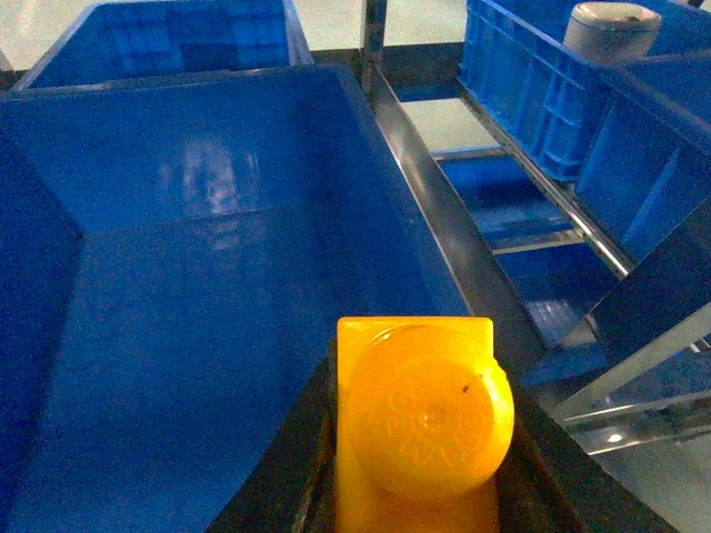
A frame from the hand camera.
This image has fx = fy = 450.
Query: Let me know the depth of pixel (491, 146).
A. 171.9 centimetres
B. 38.6 centimetres
C. 18.3 centimetres
D. 81.5 centimetres
Result: D
Query: What depth does the camera see the ribbed crate at (533, 78) at?
A. 63.7 centimetres
B. 98.1 centimetres
Result: A
Query: How far away from the viewer does pixel (449, 380) sit?
A. 6.6 centimetres
B. 14.1 centimetres
Result: A
Query: Could you estimate how far the yellow block at (422, 422) is from the camera?
A. 6.4 centimetres
B. 3.0 centimetres
Result: A
Query: Please determine how far apart pixel (449, 380) and the ribbed crate at (533, 78) are.
A. 139.7 centimetres
B. 16.4 centimetres
C. 33.4 centimetres
D. 68.3 centimetres
Result: D
Query: how far is it pixel (239, 237) to the yellow block at (422, 422)
A. 34.4 centimetres
B. 48.3 centimetres
Result: B
